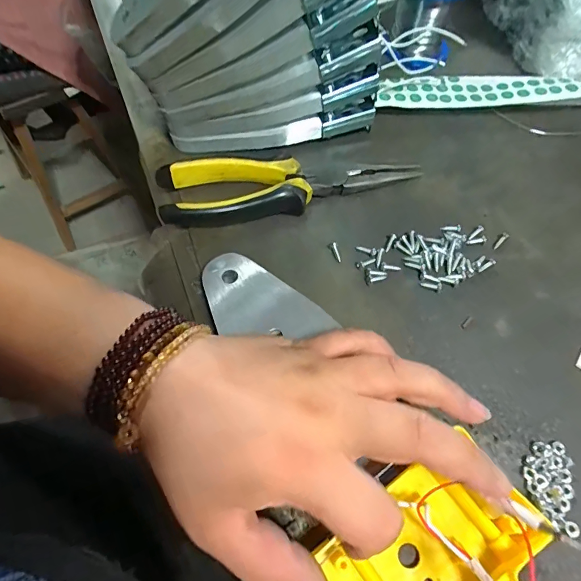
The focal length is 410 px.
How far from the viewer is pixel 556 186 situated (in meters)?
0.322

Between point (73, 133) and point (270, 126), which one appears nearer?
point (270, 126)

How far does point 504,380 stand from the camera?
0.245 m

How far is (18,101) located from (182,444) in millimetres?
846

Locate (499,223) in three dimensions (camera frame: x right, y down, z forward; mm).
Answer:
(154, -50, 300)

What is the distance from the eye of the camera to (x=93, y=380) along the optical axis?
17.2 cm

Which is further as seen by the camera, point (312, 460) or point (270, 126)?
point (270, 126)

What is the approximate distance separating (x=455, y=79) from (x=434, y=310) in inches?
8.90

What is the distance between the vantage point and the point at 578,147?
13.59 inches

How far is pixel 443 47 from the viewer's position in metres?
0.404

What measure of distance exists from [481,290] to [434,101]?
0.579 ft

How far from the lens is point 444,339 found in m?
0.256

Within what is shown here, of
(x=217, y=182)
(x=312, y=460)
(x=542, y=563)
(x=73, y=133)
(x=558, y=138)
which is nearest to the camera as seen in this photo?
(x=312, y=460)

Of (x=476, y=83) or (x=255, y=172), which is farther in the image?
(x=476, y=83)

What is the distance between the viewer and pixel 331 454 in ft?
0.509

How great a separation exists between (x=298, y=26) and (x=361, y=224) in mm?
131

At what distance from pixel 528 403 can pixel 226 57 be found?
280 millimetres

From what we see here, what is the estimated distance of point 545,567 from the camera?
0.652 feet

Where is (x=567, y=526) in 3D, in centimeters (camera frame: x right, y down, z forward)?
(14.1, 12.0, 20.6)

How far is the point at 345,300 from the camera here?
267mm

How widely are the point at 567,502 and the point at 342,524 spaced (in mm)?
140

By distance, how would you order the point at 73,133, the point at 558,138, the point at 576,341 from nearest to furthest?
the point at 576,341
the point at 558,138
the point at 73,133

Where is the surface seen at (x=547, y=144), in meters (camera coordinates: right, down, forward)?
(0.219, -0.124, 0.346)
